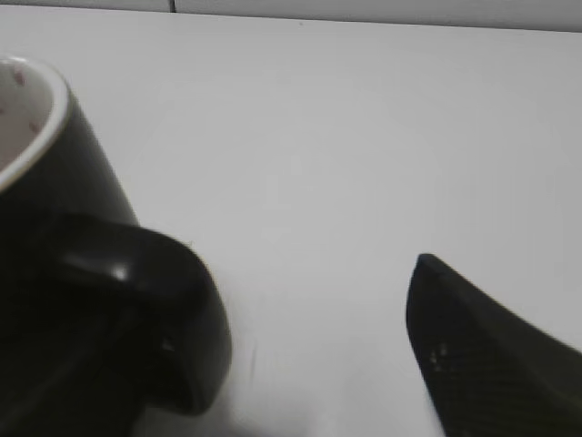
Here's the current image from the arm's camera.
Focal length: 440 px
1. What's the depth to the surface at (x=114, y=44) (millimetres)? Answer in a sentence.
From the viewpoint of this photo, the surface at (x=114, y=44) is 317 mm away.
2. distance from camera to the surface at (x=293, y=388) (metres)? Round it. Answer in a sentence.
Along the camera's viewing axis, the surface at (x=293, y=388) is 0.13 m out.
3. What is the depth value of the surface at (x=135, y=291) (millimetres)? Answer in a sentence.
The surface at (x=135, y=291) appears at a camera distance of 78 mm.
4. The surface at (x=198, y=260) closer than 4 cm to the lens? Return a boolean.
false
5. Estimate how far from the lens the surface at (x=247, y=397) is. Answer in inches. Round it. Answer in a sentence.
Relative to the camera, the surface at (x=247, y=397) sits at a depth of 5 in.
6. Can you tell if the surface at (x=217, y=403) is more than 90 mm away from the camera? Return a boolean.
true
